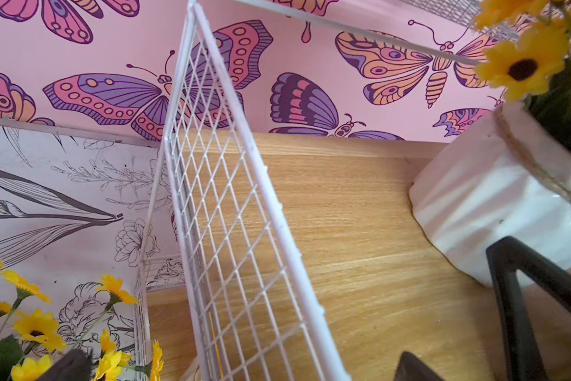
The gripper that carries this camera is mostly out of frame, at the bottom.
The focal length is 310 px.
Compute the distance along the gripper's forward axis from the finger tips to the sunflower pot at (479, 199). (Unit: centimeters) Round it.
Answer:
The forward offset of the sunflower pot at (479, 199) from the gripper's fingertips along the approach axis is 9cm.
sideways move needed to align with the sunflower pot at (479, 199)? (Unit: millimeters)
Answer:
The sideways correction needed to align the end effector with the sunflower pot at (479, 199) is 134mm to the right.
